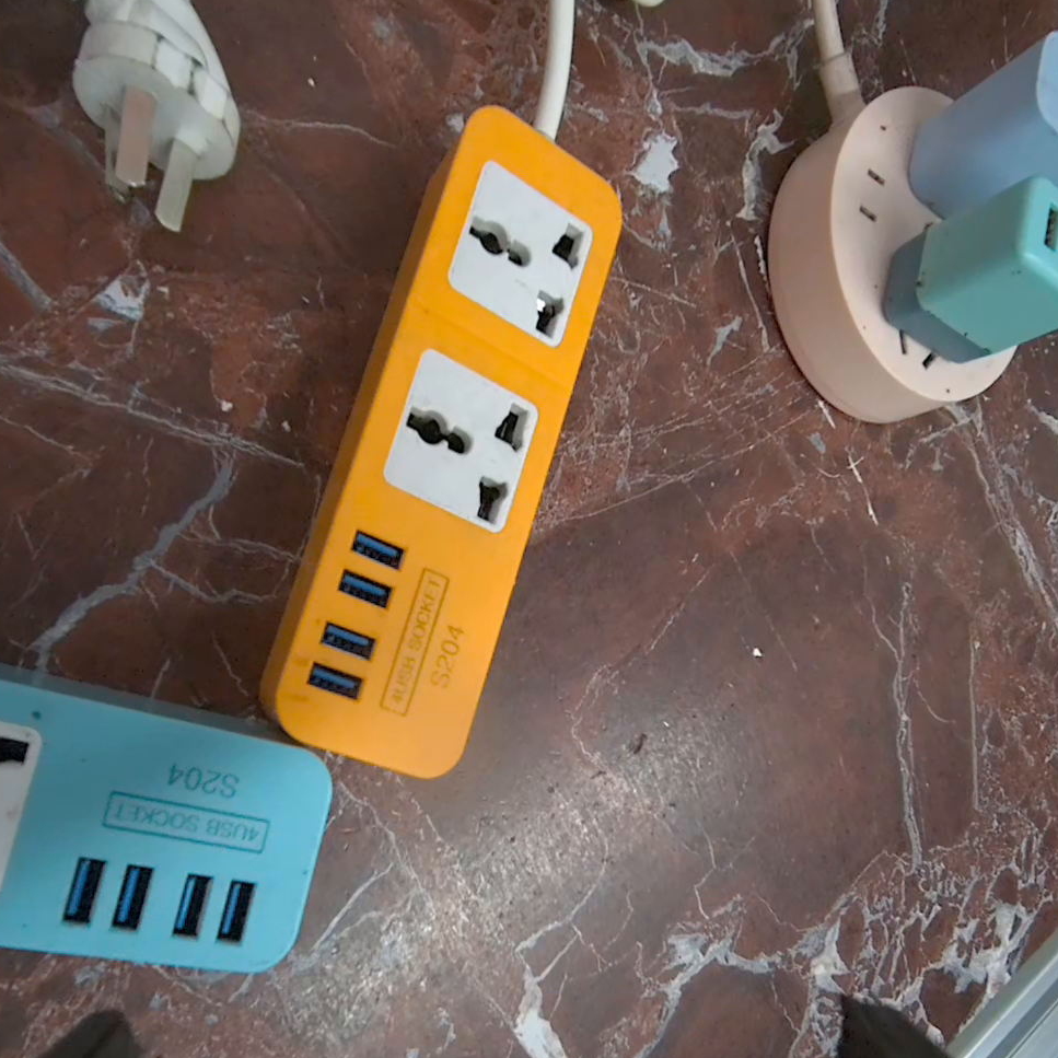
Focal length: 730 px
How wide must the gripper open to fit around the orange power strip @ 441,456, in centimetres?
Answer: Around 5.2 centimetres, I'd say.
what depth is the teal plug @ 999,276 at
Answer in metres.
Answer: Looks like 0.211 metres.
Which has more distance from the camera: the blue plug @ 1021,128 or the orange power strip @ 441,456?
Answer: The blue plug is deeper.
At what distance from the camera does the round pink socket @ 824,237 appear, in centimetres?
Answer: About 23.9 centimetres from the camera.
